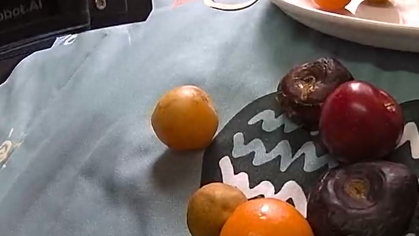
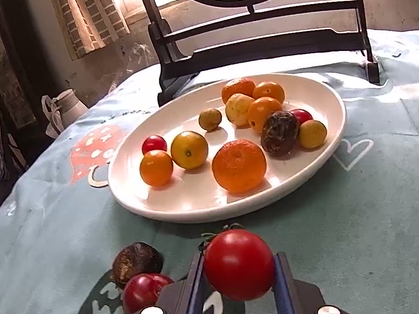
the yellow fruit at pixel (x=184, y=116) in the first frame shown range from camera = 0.178 m.
